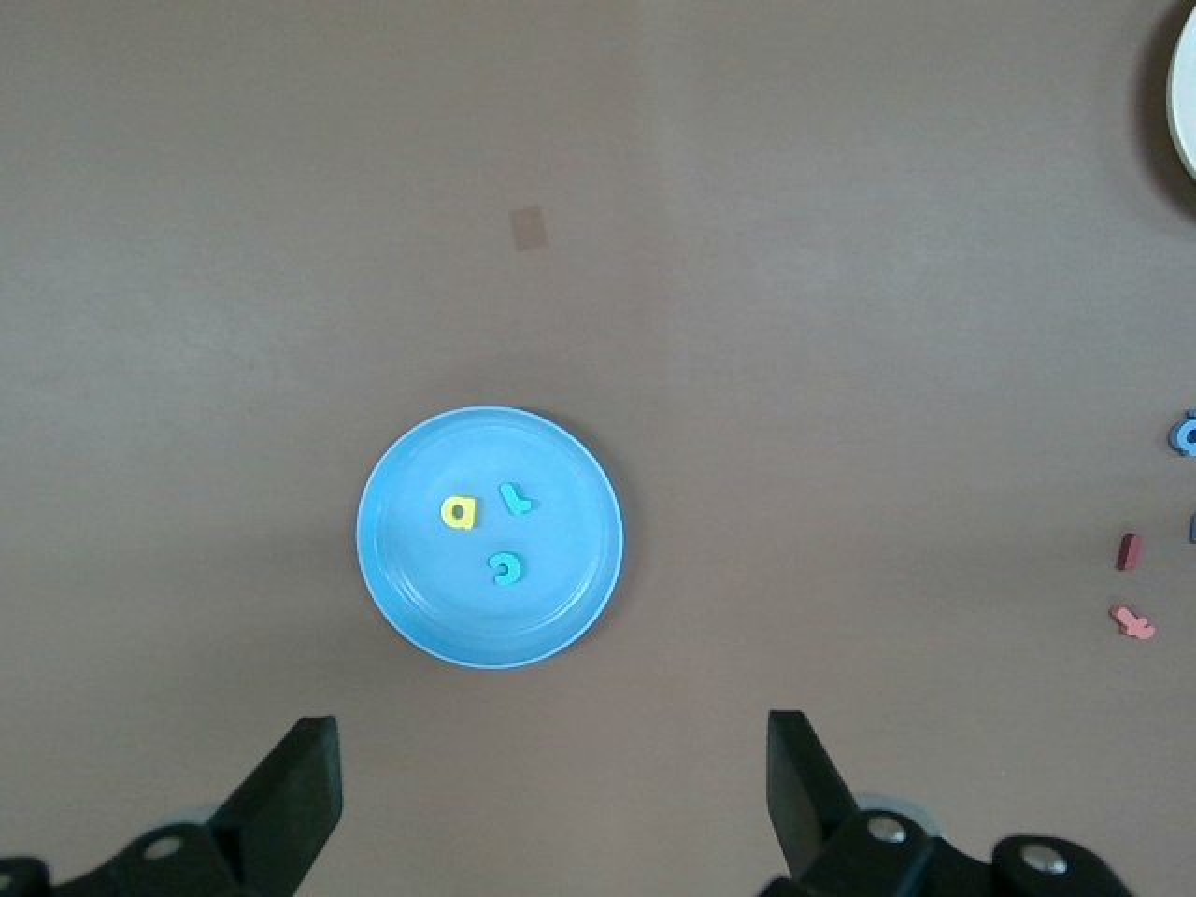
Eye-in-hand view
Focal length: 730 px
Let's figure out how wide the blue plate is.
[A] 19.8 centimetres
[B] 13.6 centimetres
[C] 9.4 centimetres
A
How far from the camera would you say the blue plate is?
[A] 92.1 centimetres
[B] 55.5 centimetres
B
